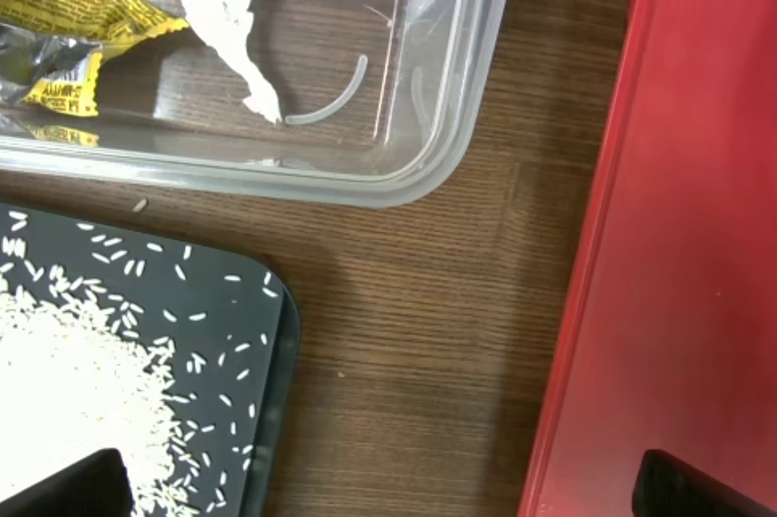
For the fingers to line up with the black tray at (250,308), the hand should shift 2.2in left.
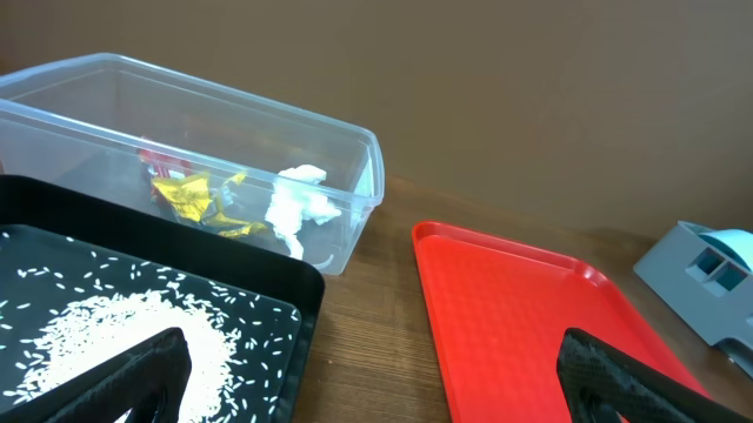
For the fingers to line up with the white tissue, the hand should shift 2.6in left.
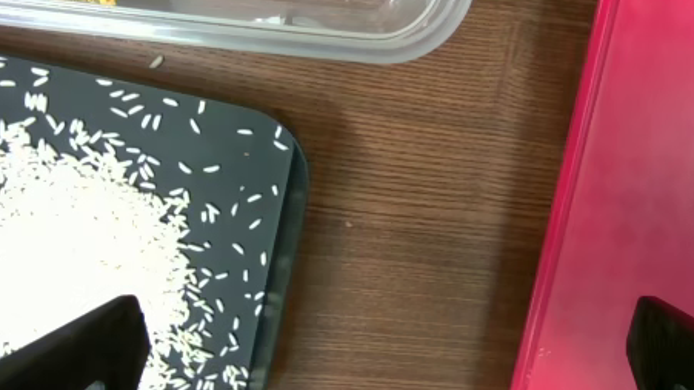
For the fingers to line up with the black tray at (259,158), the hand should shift 2.2in left.
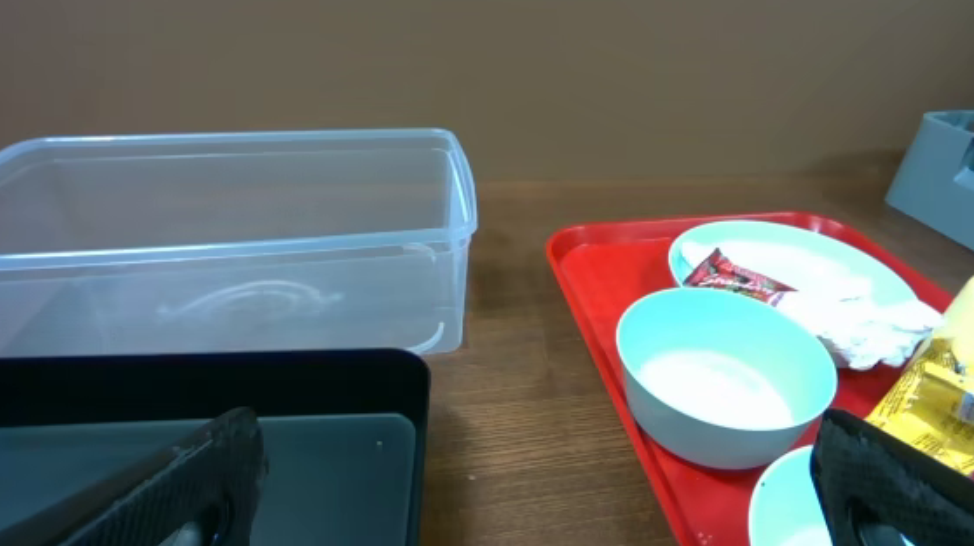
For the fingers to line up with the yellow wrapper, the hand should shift 8.5in right.
